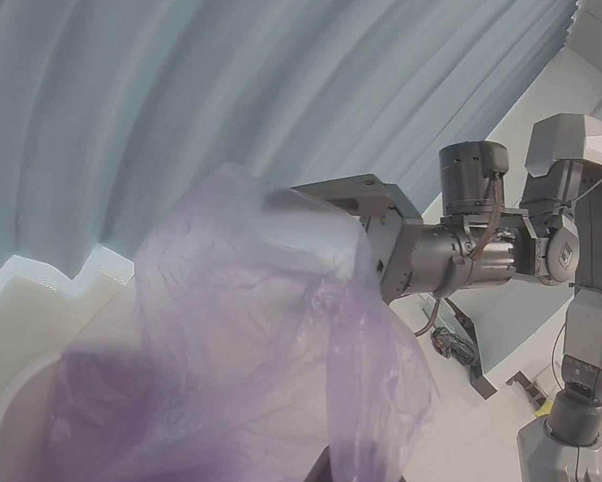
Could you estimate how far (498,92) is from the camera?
4.781 feet

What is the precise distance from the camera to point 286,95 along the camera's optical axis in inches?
25.35

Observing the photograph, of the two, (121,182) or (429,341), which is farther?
(429,341)

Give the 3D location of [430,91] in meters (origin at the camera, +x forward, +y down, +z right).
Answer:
(1.016, -0.637, 0.501)

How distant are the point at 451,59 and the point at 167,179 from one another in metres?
1.097

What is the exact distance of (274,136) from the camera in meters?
0.682

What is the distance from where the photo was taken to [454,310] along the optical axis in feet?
6.997

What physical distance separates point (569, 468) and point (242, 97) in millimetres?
913

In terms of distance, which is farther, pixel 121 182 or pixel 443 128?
pixel 443 128

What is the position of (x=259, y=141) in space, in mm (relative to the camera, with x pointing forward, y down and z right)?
(682, -245, -105)

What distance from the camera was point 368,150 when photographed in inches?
41.94

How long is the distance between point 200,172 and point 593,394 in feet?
2.946

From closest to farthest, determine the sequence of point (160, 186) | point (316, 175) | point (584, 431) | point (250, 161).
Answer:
point (584, 431), point (160, 186), point (250, 161), point (316, 175)

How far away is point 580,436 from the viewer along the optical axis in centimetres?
18.9

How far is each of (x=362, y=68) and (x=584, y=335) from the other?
824mm

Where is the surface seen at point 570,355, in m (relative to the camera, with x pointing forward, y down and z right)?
(0.244, 0.139, 0.366)

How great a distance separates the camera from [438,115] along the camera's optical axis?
120.9cm

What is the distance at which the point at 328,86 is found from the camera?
75.1 centimetres

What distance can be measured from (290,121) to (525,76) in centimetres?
210.9

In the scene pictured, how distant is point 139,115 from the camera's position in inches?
19.86

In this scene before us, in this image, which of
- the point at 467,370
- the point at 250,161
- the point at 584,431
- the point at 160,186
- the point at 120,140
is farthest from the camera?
the point at 467,370

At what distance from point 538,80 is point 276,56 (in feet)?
8.237

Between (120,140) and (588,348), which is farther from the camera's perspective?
(120,140)
